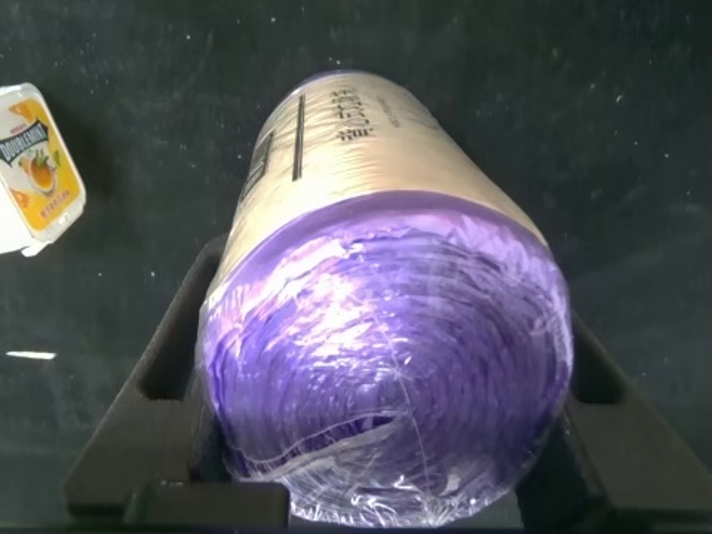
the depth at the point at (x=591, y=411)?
approximately 7.8 cm
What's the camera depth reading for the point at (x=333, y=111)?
approximately 11.4 cm
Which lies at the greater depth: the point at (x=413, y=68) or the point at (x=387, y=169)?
the point at (x=413, y=68)
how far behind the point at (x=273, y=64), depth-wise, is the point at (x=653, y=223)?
approximately 3.9 cm
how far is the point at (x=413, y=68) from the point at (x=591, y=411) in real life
approximately 11.6 cm
